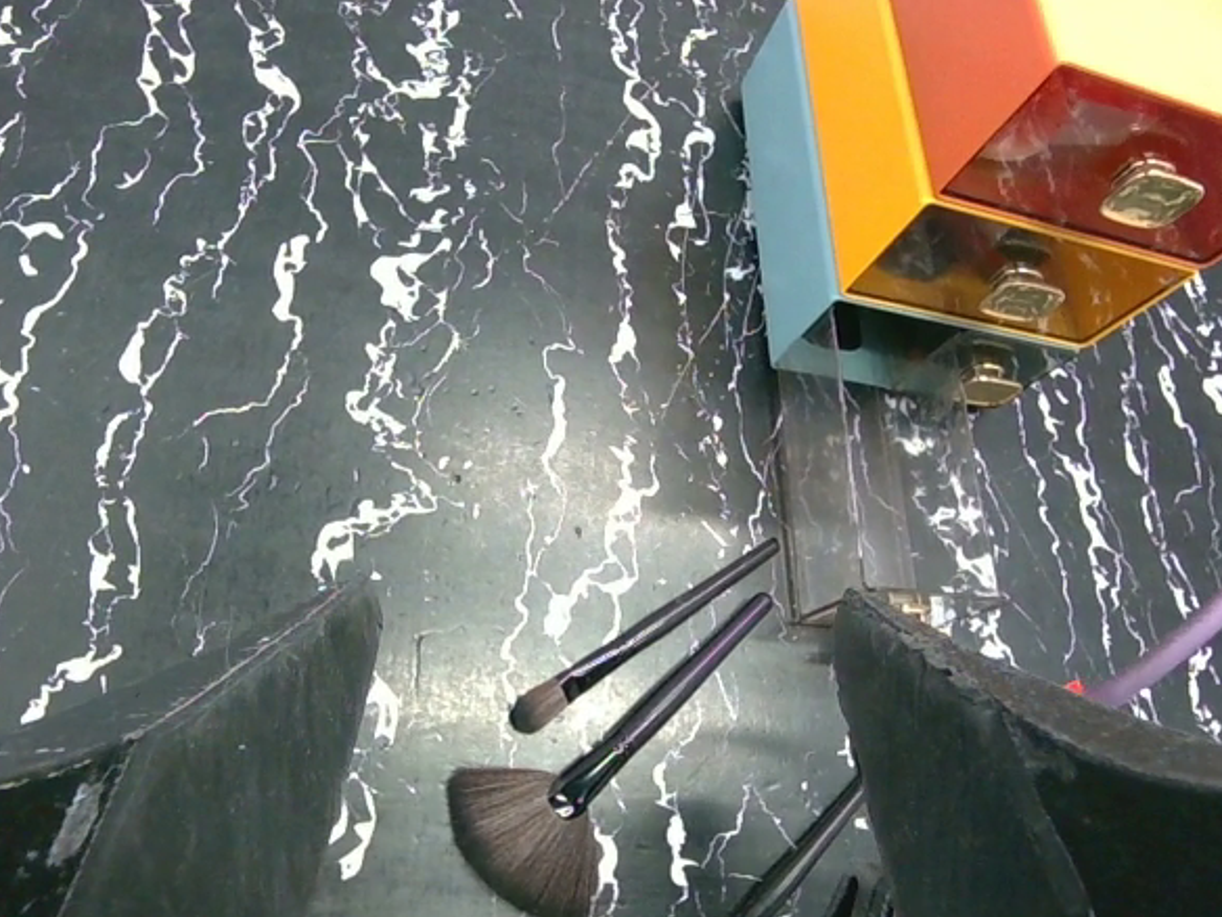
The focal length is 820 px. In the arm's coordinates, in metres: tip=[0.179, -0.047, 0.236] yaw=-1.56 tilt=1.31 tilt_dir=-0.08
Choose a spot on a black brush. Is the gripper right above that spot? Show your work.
Black brush: at (538, 704)
Where the gripper would land: (433, 753)
Gap right in the picture ≈ 0.043 m
Gap up in the picture ≈ 0.023 m
Picture right, in the arm's axes = (cos(yaw), sin(yaw)) = (cos(-1.56), sin(-1.56)) = (0.011, -1.000)
Picture up, in the arm's axes = (-sin(yaw), cos(yaw)) = (1.000, 0.011)
Move = gap right · picture right + gap up · picture up = 0.043 · (0.011, -1.000) + 0.023 · (1.000, 0.011) = (0.023, -0.043) m
New position = tip + move = (0.179, -0.047) + (0.023, -0.043) = (0.202, -0.090) m
Distance to move = √(0.023² + (-0.043)²) = 0.049 m
Lined up (within 0.02 m)? 0.049 ≥ 0.02, so no
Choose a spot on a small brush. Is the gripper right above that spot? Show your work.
Small brush: at (762, 903)
Where the gripper would land: (433, 753)
Gap right in the picture ≈ 0.150 m
Gap up in the picture ≈ -0.059 m
Picture right, in the arm's axes = (cos(yaw), sin(yaw)) = (cos(-1.56), sin(-1.56)) = (0.011, -1.000)
Picture up, in the arm's axes = (-sin(yaw), cos(yaw)) = (1.000, 0.011)
Move = gap right · picture right + gap up · picture up = 0.150 · (0.011, -1.000) + (-0.059) · (1.000, 0.011) = (-0.057, -0.151) m
New position = tip + move = (0.179, -0.047) + (-0.057, -0.151) = (0.122, -0.198) m
Distance to move = √((-0.057)² + (-0.151)²) = 0.161 m
Lined up (within 0.02 m)? 0.161 ≥ 0.02, so no
